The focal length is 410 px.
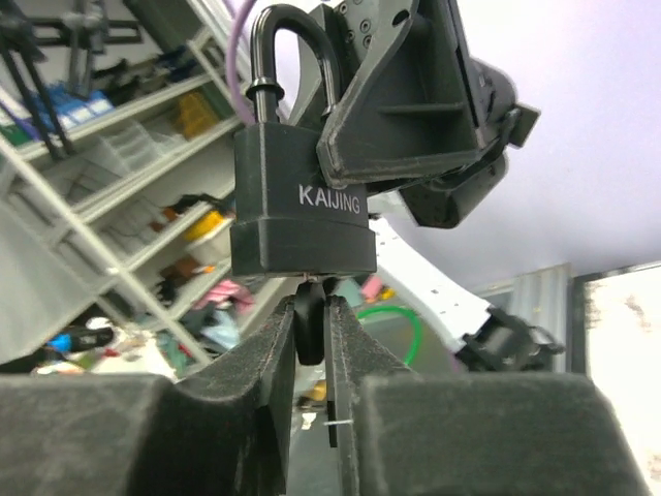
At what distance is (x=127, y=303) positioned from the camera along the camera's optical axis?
2.203 metres

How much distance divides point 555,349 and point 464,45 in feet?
1.625

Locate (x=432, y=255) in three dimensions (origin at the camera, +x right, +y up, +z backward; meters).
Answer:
(0.201, -0.010, -0.825)

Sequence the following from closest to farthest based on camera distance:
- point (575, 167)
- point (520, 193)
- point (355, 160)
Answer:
point (355, 160)
point (575, 167)
point (520, 193)

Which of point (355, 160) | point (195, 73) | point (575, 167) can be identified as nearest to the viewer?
point (355, 160)

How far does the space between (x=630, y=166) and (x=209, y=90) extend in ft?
7.991

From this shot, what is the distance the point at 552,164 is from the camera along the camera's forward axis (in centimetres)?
62.0

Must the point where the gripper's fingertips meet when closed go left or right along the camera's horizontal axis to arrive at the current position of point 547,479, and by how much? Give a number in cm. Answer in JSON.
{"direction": "right", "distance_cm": 2.3}

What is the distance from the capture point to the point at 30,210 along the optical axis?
195.9 centimetres

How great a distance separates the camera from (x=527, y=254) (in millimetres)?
730

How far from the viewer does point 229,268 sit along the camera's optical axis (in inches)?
88.23

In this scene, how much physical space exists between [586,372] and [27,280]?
239.5 cm

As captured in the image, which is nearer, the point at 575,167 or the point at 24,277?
the point at 575,167

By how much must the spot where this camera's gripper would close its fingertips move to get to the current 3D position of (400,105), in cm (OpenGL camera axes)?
(3.3, 7.8, -1.4)

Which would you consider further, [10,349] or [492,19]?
[10,349]

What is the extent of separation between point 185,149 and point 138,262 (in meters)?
0.734

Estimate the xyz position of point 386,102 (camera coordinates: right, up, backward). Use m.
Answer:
(0.021, 0.059, -0.160)

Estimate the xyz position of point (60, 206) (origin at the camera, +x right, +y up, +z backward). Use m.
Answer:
(-1.156, 0.189, -1.694)

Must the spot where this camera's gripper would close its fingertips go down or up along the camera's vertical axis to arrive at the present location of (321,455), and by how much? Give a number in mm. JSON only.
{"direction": "down", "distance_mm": 336}

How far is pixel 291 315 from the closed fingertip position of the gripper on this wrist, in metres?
0.017

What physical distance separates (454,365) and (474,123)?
0.135m

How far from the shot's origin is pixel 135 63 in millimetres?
2285

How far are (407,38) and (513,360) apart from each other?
1.341ft

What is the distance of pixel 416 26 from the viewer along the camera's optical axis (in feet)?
0.564

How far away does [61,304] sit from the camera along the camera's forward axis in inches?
82.98

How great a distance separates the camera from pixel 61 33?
51.4 centimetres

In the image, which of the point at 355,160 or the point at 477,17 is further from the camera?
the point at 477,17
